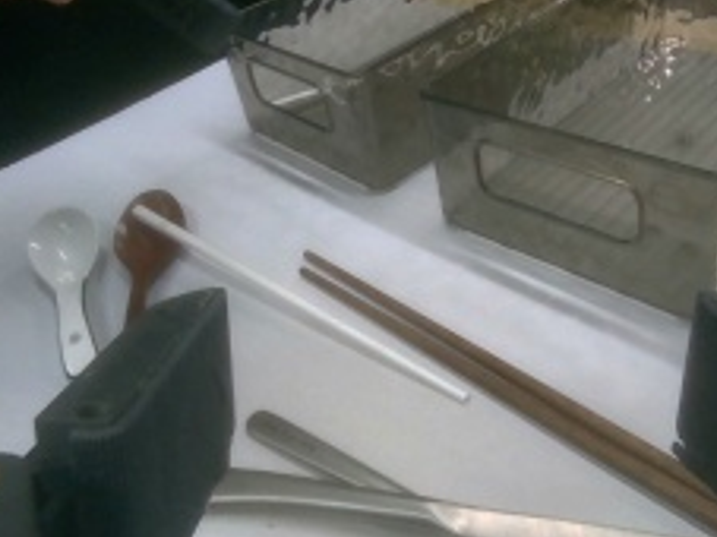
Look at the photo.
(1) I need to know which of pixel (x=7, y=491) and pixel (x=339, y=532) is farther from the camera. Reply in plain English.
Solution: Pixel (x=339, y=532) is farther.
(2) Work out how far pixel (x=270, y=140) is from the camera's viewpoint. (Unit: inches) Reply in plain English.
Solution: The depth is 18.9 in.
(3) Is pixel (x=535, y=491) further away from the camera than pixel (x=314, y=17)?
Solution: no
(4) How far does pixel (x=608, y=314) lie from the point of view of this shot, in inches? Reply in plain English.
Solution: Roughly 11.7 in.
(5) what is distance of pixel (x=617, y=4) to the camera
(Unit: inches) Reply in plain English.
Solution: I'd say 16.5 in.
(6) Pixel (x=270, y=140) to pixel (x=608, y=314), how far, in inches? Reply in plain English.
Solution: My estimate is 10.8 in.
